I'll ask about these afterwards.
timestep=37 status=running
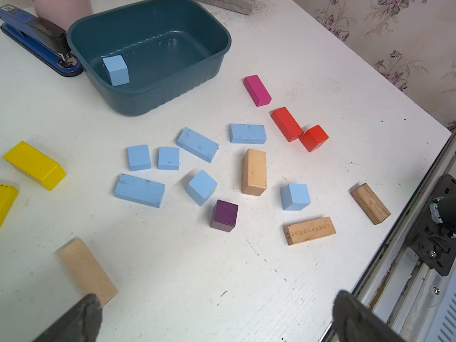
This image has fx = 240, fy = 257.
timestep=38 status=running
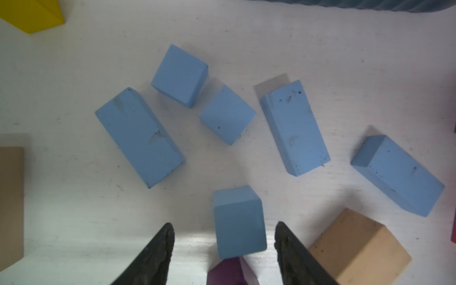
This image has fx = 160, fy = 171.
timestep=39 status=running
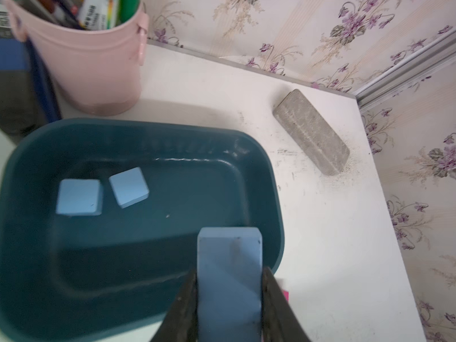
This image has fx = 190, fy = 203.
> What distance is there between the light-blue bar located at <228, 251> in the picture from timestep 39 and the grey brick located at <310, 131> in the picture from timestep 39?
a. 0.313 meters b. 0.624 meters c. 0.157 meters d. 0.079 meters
a.
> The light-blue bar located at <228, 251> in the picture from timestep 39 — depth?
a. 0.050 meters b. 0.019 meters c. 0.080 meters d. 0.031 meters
c.
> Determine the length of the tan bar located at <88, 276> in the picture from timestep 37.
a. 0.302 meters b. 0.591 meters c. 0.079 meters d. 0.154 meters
c.
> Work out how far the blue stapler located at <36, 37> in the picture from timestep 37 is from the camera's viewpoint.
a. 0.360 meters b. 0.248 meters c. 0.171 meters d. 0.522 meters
a.
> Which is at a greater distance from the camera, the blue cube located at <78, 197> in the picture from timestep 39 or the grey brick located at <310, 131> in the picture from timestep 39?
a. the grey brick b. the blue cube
a.
